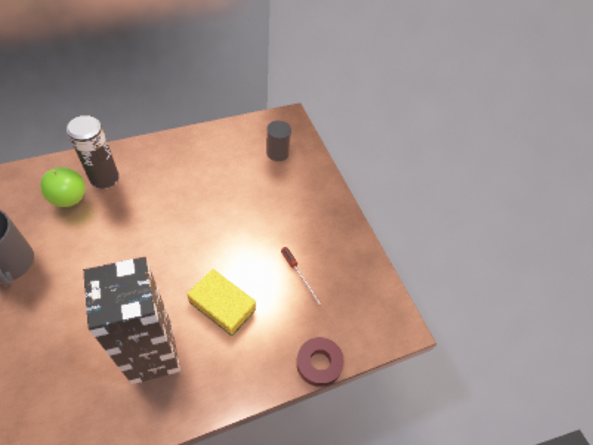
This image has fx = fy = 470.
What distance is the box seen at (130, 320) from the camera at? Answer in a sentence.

The camera is 0.517 meters from the box seen at (130, 320).

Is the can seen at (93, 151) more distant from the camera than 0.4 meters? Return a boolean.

True

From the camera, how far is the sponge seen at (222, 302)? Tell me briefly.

About 0.730 meters.

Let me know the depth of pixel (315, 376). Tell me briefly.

0.685 meters, roughly.

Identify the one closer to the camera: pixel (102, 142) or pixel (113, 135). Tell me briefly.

pixel (102, 142)

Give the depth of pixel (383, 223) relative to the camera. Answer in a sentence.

The camera is 1.933 meters from pixel (383, 223).

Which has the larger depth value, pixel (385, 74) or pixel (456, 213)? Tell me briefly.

pixel (385, 74)

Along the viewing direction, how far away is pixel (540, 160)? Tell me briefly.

2.218 meters, roughly.

